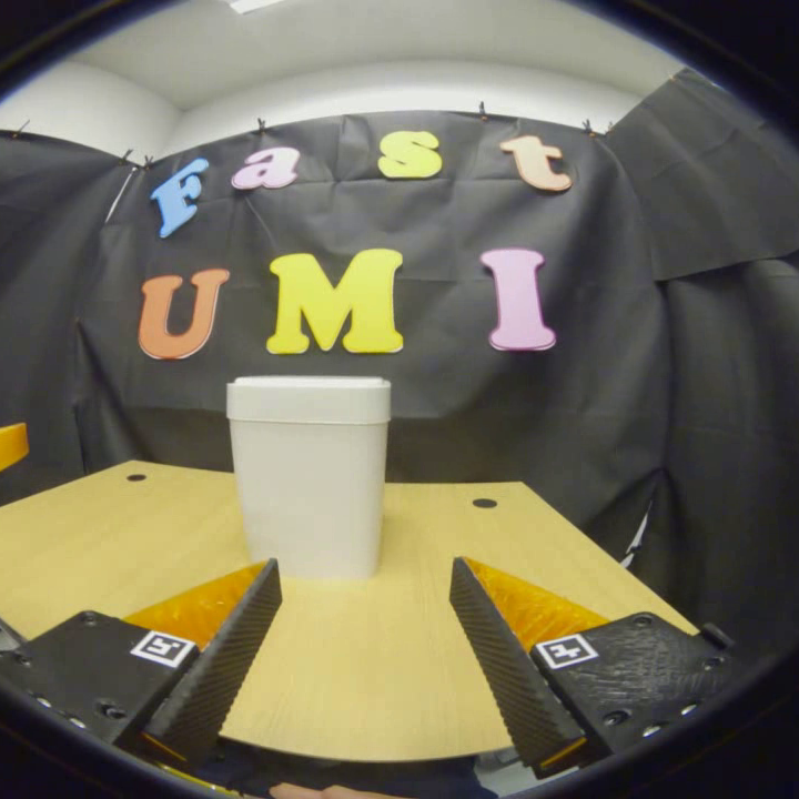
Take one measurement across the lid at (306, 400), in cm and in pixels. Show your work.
Actual span ≈ 19.4 cm
Edges: (228, 400), (388, 400)
Apparent span = 388 − 228 = 160 px
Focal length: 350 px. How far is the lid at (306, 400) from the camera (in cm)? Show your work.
Distance = focal length × actual span ÷ apparent span = 350 × 19.4 ÷ 160 = 42.4 cm
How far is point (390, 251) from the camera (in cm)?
83.3
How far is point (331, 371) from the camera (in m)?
0.880
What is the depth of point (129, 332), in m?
0.900
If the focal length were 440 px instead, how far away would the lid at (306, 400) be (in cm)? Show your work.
Distance = focal length × actual span ÷ apparent span = 440 × 19.4 ÷ 160 = 53.4 cm
